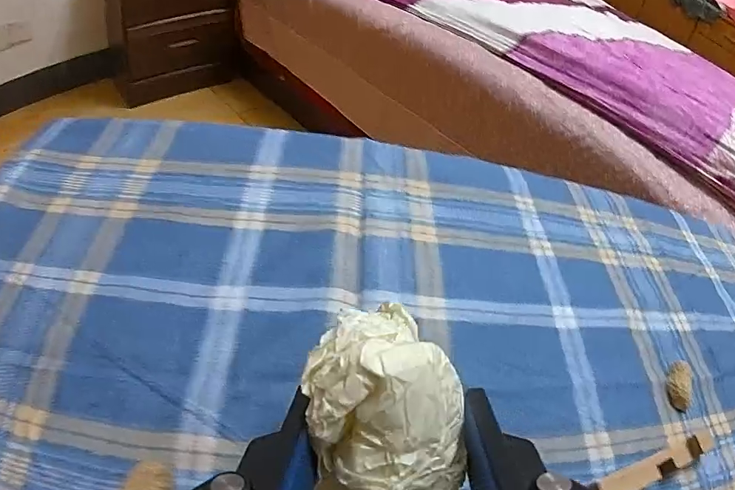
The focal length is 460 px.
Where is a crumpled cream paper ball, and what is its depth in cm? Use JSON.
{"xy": [388, 423], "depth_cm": 9.7}
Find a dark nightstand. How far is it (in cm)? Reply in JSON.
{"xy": [174, 16], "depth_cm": 112.8}
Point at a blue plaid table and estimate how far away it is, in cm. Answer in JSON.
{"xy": [181, 253], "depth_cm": 18.3}
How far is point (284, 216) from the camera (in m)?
0.213
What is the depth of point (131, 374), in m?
0.142
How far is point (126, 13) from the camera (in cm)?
100.9
